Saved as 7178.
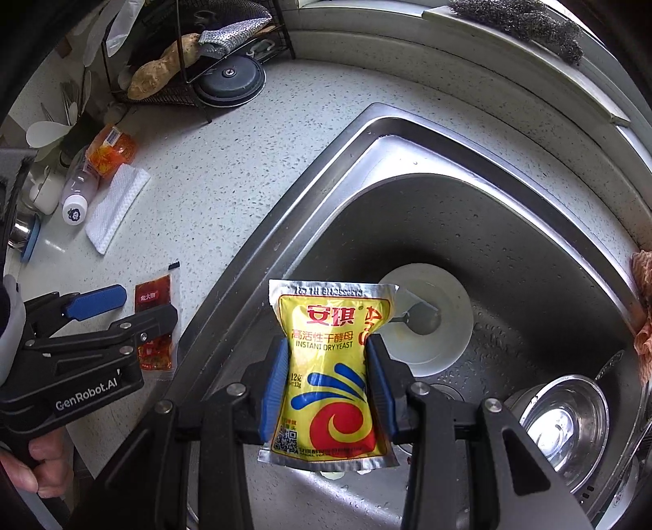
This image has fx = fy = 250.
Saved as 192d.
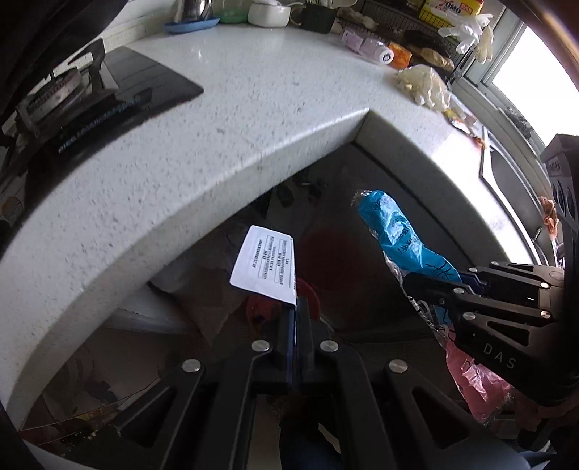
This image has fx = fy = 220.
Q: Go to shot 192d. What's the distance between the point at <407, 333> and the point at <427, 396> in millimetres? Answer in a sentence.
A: As the crow flies, the point at <407, 333> to the point at <427, 396> is 491 mm.
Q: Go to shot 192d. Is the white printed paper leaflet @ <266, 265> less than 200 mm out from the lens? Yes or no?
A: Yes
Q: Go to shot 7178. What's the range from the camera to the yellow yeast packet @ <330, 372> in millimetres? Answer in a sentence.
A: Measured from the camera, the yellow yeast packet @ <330, 372> is 102 mm away.
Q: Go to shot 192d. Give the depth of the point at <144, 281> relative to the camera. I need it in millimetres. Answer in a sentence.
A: The point at <144, 281> lies at roughly 125 mm from the camera.
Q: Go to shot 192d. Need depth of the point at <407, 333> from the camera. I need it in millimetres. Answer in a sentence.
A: Seen from the camera, the point at <407, 333> lies at a depth of 448 mm.
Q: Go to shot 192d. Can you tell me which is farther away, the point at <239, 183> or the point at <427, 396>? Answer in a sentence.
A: For the point at <239, 183> versus the point at <427, 396>, the deeper object is the point at <239, 183>.
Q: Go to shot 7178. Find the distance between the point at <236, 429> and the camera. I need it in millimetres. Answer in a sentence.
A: The z-distance from the camera to the point at <236, 429> is 62 mm.
